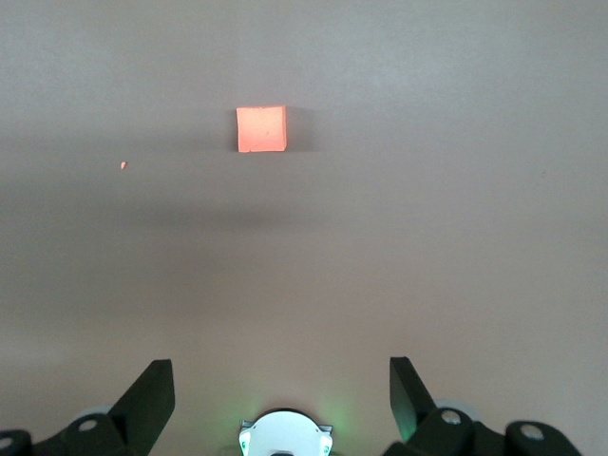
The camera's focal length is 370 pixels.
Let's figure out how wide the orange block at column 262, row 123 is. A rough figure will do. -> 7 cm
